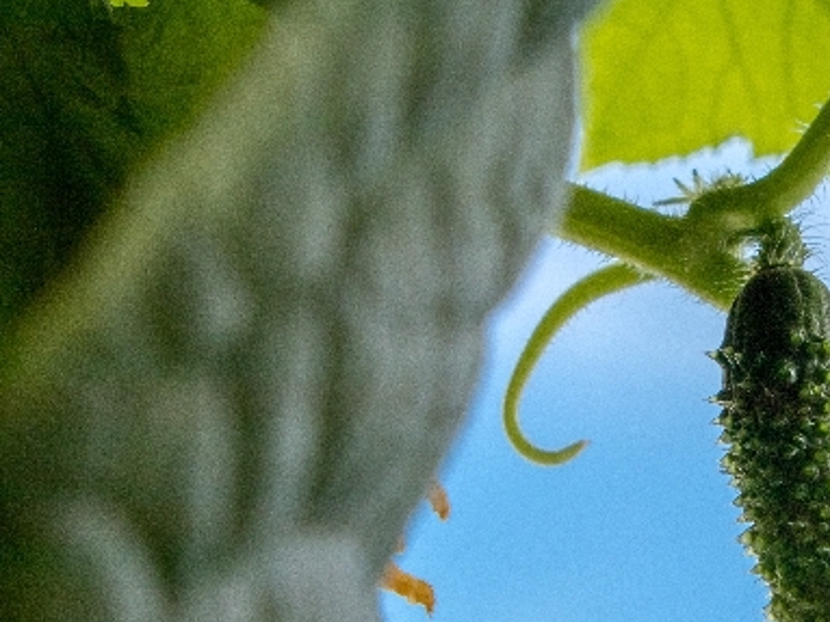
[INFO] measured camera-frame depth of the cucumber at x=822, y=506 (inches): 11.2
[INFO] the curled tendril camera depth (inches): 13.3
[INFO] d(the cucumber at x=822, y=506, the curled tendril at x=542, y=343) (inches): 2.5
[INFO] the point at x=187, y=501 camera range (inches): 6.2
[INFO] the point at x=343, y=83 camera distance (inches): 6.1
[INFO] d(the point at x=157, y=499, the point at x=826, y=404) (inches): 5.2
